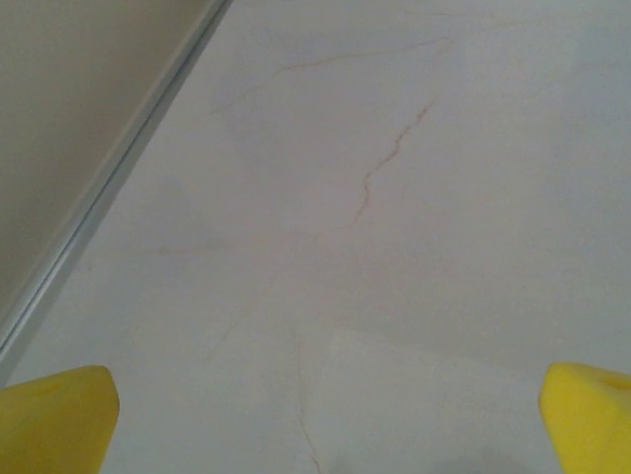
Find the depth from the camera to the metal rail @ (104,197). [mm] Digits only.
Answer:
331
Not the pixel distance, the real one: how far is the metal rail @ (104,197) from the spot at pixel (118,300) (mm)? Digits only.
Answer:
110
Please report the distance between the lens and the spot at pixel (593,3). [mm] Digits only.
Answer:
283
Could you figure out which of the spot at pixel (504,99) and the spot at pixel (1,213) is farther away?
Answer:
spot at pixel (1,213)
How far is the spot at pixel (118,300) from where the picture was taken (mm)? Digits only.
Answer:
258
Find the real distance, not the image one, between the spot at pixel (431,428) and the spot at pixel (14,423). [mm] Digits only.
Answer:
159
